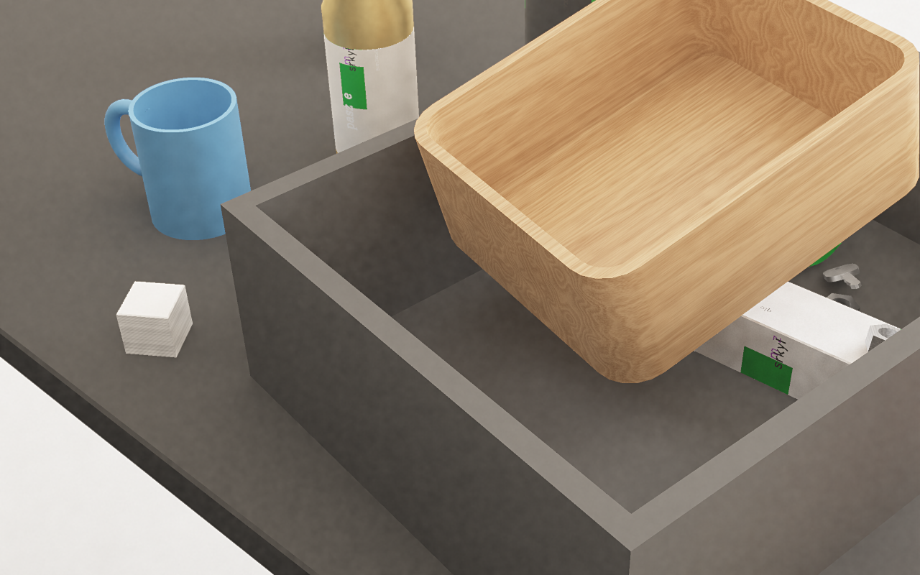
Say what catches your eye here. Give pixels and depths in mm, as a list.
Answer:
- bin (662, 150): 733 mm
- mug (184, 157): 811 mm

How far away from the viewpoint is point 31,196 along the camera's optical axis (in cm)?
89.7

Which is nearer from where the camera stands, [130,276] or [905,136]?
[905,136]

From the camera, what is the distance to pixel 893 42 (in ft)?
2.083

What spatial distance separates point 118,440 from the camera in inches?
28.84

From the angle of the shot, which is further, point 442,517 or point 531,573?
point 442,517

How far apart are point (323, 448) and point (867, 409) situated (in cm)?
28.6

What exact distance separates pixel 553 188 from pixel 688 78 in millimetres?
112

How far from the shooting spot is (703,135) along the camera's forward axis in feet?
2.404

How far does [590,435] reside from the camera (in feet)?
2.284

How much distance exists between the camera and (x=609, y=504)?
50.3cm

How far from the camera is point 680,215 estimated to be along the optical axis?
694 mm

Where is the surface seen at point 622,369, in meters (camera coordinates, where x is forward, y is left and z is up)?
(0.624, -0.078, -0.039)

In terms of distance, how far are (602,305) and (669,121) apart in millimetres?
195

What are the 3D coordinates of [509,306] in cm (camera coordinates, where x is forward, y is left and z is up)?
(78.4, -3.0, -1.1)

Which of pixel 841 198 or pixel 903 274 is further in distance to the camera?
pixel 903 274

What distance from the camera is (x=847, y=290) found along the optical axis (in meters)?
0.786

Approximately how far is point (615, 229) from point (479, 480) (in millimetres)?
194
